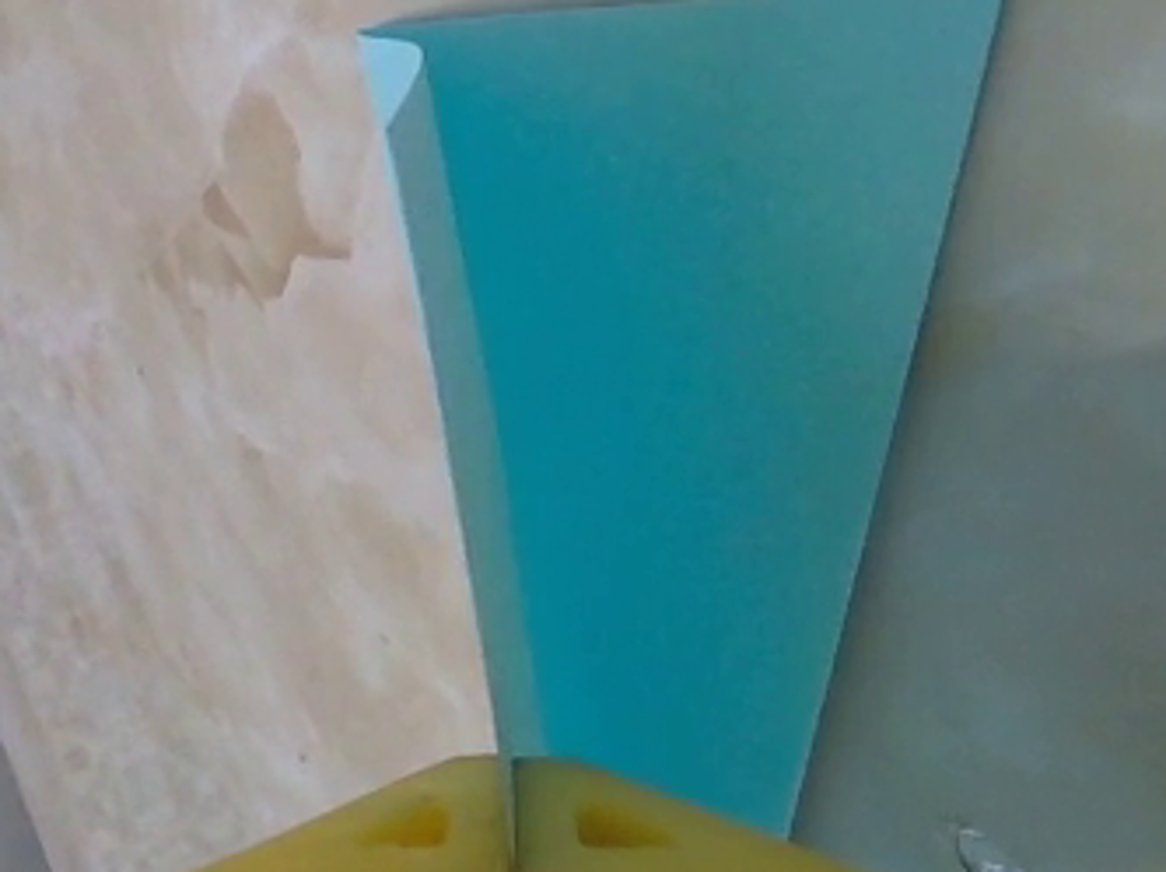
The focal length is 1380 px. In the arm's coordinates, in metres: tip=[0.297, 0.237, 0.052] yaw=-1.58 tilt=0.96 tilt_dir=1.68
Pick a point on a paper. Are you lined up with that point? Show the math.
Paper: at (674, 204)
Spot straight below the gripper: (877, 606)
Error right in the picture ≈ -0.018 m
Error up in the picture ≈ 0.031 m
Picture right, in the arm's axes = (cos(yaw), sin(yaw)) = (cos(-1.58), sin(-1.58)) = (-0.009, -1.000)
Picture up, in the arm's axes = (-sin(yaw), cos(yaw)) = (1.000, -0.009)
Move = error right × picture right + error up × picture up = -0.018 × (-0.009, -1.000) + 0.031 × (1.000, -0.009) = (0.031, 0.018) m
Goal = tip + move = (0.297, 0.237) + (0.031, 0.018) = (0.328, 0.255) m
Length of the move = √(0.031² + 0.018²) = 0.036 m
Lined up (within 0.02 m)? 0.036 ≥ 0.02, so no
